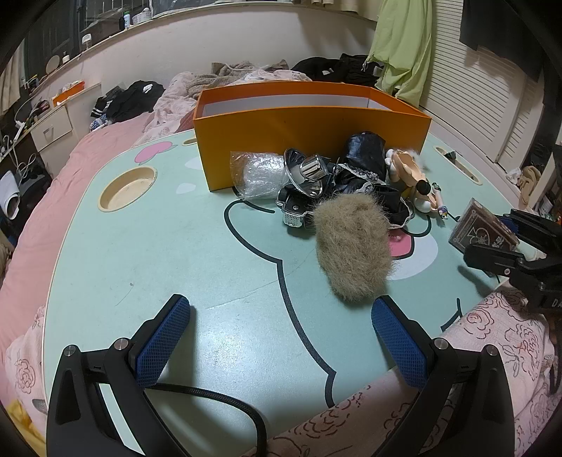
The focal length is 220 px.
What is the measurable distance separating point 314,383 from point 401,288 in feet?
0.25

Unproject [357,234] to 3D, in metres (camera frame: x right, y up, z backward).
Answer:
(0.037, 0.001, -0.099)

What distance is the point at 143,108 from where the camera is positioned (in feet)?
2.70

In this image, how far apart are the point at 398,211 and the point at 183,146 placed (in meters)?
0.24

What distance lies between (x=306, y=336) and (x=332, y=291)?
30mm

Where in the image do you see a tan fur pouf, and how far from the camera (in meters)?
(353, 246), 0.099 meters

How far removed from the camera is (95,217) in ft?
0.52

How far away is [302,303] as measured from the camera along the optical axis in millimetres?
114

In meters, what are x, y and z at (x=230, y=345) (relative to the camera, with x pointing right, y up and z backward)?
(-0.025, -0.055, -0.097)

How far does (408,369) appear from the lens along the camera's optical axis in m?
0.06

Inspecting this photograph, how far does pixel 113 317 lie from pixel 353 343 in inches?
5.63

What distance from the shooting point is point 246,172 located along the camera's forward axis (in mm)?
152

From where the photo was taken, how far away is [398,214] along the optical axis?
0.13 metres

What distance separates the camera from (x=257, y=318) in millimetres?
107

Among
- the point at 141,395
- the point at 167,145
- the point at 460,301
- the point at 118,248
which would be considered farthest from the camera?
the point at 167,145

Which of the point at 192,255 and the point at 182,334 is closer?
the point at 182,334

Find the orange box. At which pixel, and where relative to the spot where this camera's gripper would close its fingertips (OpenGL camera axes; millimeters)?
(309, 129), offset (23, 116, -21)

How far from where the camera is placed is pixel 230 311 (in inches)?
4.31

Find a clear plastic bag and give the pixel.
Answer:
[258, 173]

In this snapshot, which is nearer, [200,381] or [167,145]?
[200,381]
